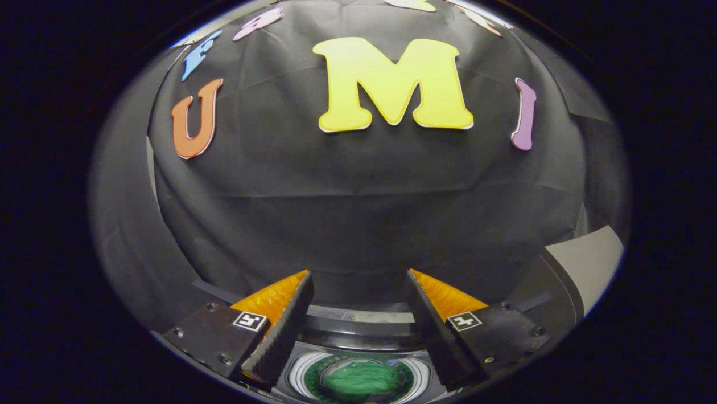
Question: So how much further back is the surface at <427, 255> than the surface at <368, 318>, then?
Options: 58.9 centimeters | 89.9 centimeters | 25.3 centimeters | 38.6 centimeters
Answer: 25.3 centimeters

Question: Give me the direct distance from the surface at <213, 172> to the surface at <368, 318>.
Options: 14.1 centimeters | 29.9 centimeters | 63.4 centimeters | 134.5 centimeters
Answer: 63.4 centimeters

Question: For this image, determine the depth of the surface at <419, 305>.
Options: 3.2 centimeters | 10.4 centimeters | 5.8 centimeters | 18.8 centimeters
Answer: 10.4 centimeters

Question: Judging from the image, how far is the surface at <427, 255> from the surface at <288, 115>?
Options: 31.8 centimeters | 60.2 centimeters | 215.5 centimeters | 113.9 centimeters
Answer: 60.2 centimeters

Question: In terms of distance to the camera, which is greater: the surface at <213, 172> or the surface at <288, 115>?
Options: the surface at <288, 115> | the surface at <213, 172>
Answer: the surface at <213, 172>

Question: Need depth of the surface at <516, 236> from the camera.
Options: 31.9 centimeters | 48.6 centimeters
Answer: 48.6 centimeters

